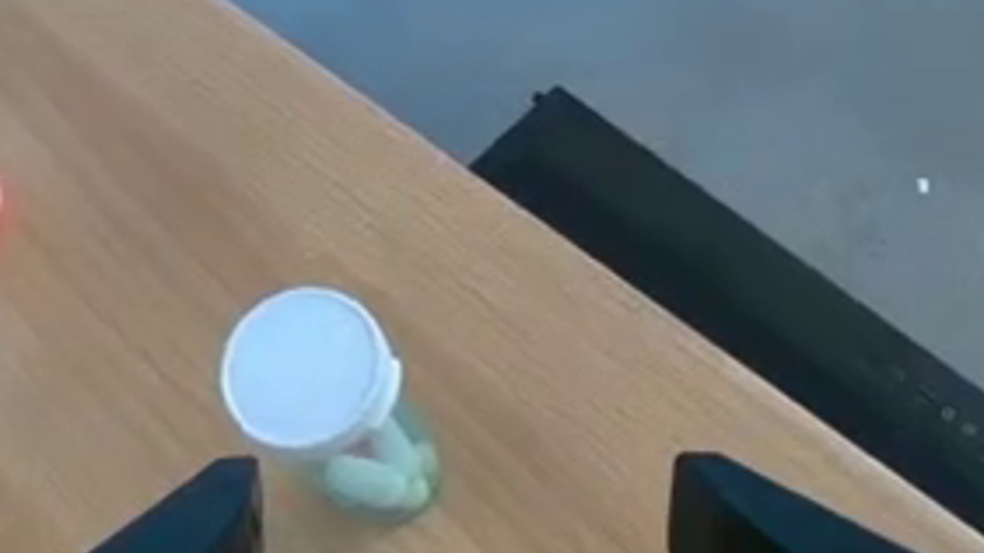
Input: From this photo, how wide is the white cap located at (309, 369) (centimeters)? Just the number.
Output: 2.7
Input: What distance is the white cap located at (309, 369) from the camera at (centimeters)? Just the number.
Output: 17.6
